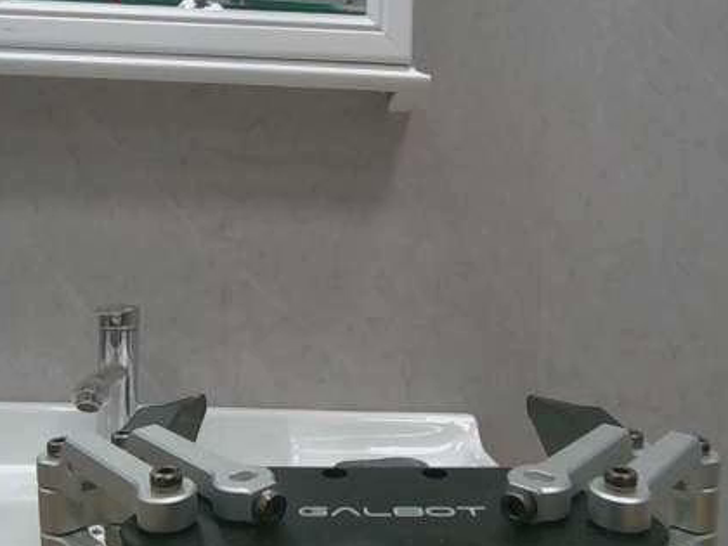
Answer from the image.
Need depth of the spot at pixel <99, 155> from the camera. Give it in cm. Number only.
77.5

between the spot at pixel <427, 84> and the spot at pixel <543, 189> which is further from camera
spot at pixel <543, 189>

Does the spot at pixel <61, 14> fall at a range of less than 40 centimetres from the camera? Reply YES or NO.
NO

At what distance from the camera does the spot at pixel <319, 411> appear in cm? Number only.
79.8

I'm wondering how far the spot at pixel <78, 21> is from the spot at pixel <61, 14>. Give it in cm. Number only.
1.9

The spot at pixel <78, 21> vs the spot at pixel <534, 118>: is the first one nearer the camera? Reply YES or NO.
YES

